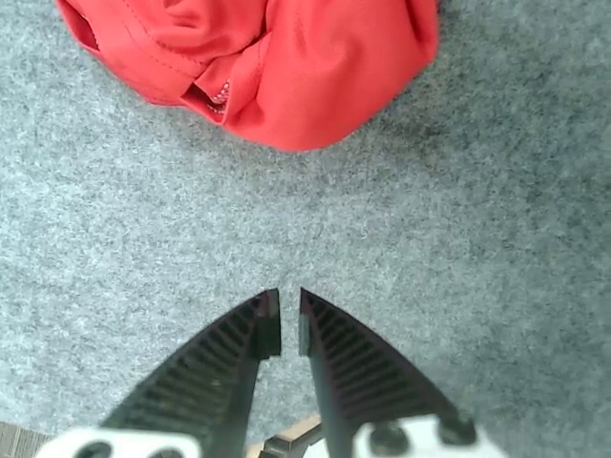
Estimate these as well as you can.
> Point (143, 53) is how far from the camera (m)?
0.161 meters.
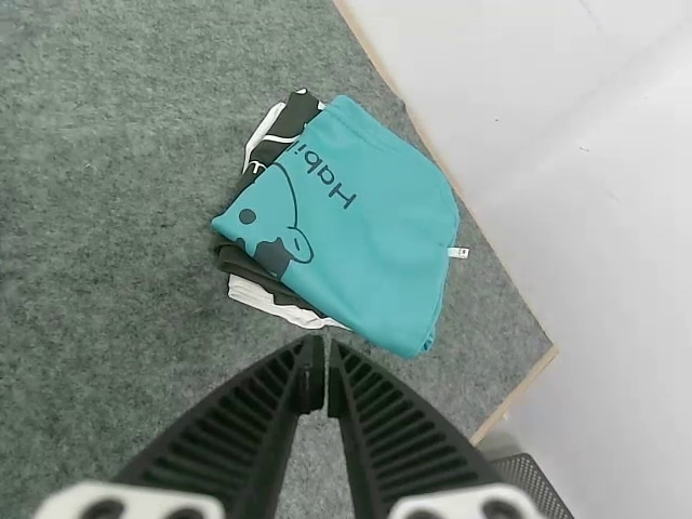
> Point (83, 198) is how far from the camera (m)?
0.284 meters.
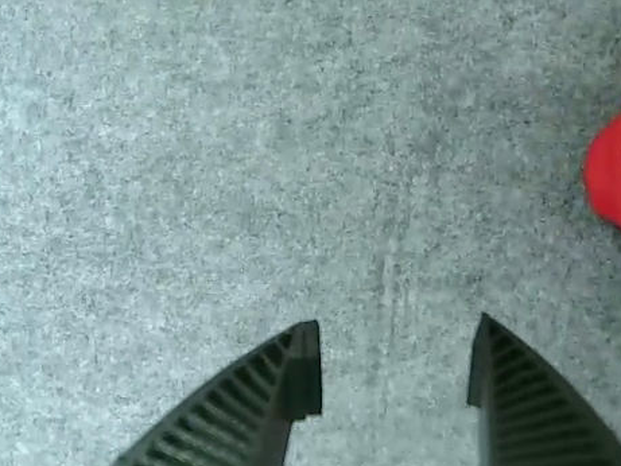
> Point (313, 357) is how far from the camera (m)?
0.121 meters.
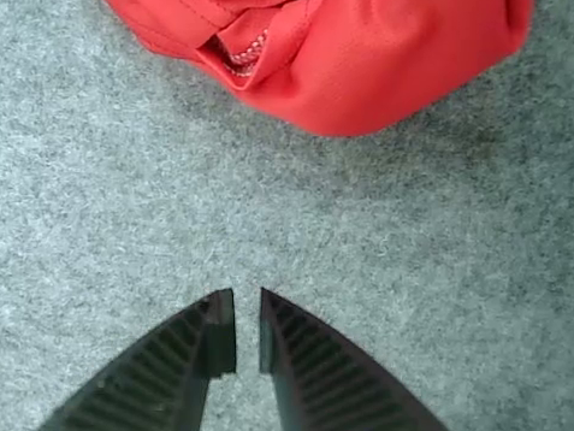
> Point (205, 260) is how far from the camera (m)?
0.221 meters.
